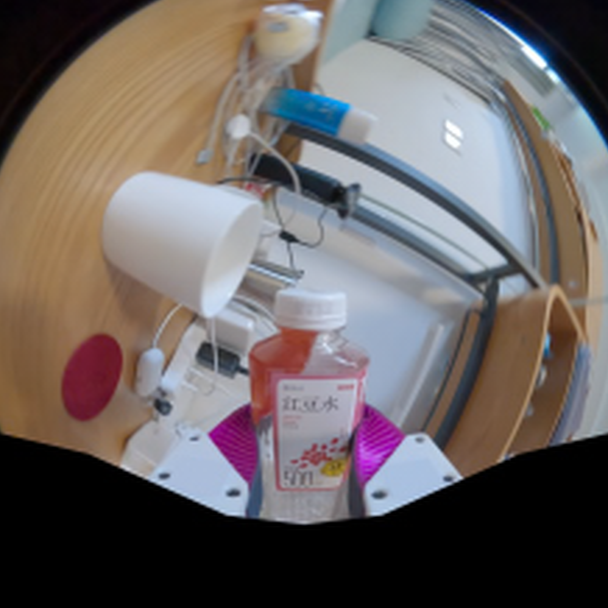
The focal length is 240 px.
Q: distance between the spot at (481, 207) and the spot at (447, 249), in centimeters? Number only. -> 25.2
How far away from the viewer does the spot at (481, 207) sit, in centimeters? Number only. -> 54.0
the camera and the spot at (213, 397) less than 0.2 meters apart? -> nope
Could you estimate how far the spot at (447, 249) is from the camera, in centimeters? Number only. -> 49.6
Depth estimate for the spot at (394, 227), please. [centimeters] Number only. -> 44.1
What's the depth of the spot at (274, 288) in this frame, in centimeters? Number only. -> 31.1
